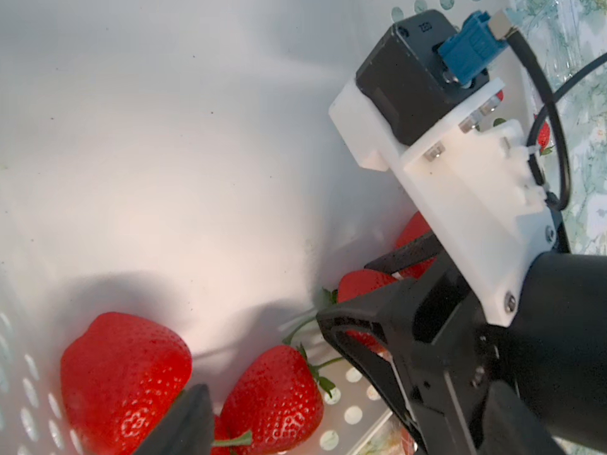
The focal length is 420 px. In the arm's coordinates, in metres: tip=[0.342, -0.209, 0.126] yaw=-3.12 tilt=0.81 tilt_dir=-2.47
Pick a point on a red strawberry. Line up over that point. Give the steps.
Red strawberry: at (125, 367)
Going straight down, the gripper lands at: (172, 292)
Gap right in the picture ≈ -0.023 m
Gap up in the picture ≈ -0.016 m
Picture right, in the arm's axes = (cos(yaw), sin(yaw)) = (cos(-3.12), sin(-3.12)) = (-1.000, -0.022)
Picture up, in the arm's axes = (-sin(yaw), cos(yaw)) = (0.022, -1.000)
Move = gap right × picture right + gap up × picture up = -0.023 × (-1.000, -0.022) + (-0.016) × (0.022, -1.000) = (0.023, 0.017) m
New position = tip + move = (0.342, -0.209) + (0.023, 0.017) = (0.365, -0.192) m
Length of the move = √(0.023² + 0.017²) = 0.029 m
Already lined up (within 0.02 m)? 0.029 ≥ 0.02, so no
